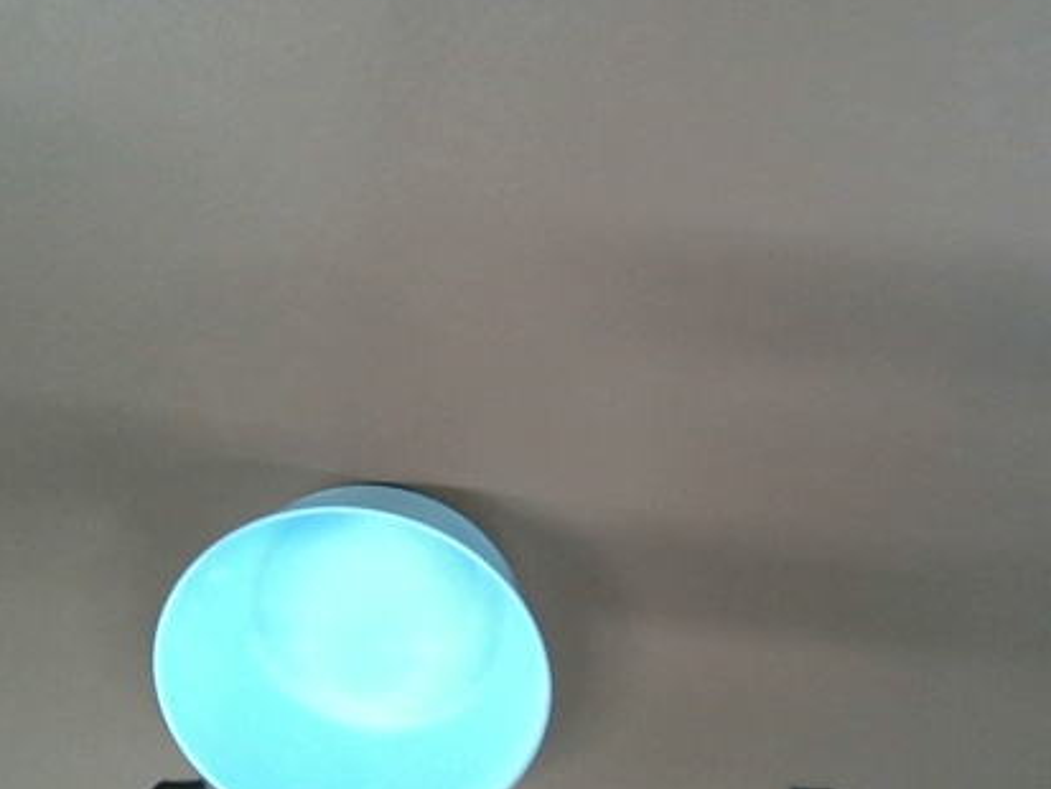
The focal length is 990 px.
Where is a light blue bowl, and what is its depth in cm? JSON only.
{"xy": [352, 663], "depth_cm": 34.4}
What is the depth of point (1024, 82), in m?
0.276
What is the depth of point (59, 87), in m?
0.282
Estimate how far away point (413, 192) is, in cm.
29.1
